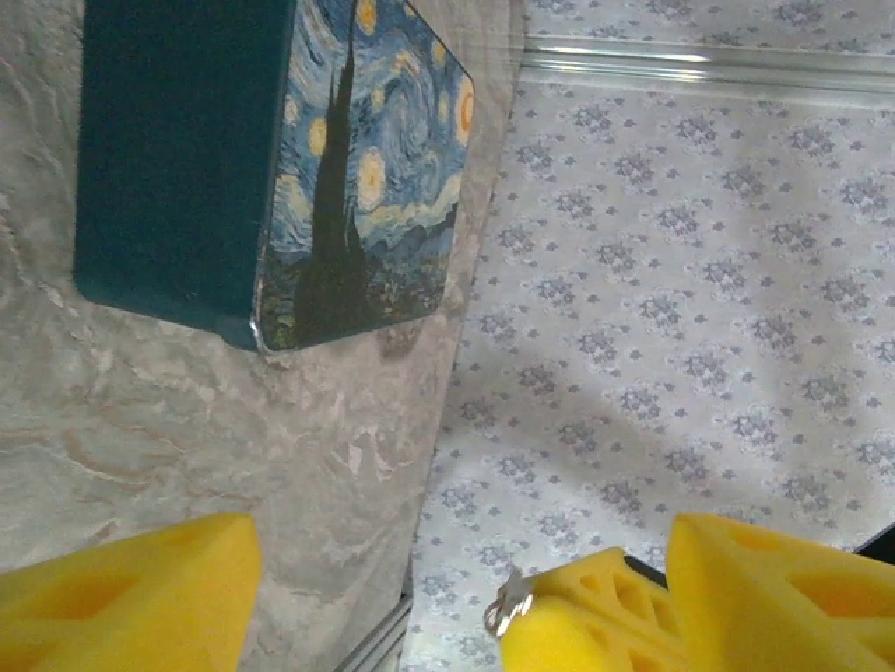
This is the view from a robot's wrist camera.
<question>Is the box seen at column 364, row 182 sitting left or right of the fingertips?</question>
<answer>left</answer>
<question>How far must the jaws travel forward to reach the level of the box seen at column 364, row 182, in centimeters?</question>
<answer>13.8</answer>
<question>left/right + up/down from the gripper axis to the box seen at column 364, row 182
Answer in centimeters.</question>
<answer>left: 3.6 / up: 3.6</answer>
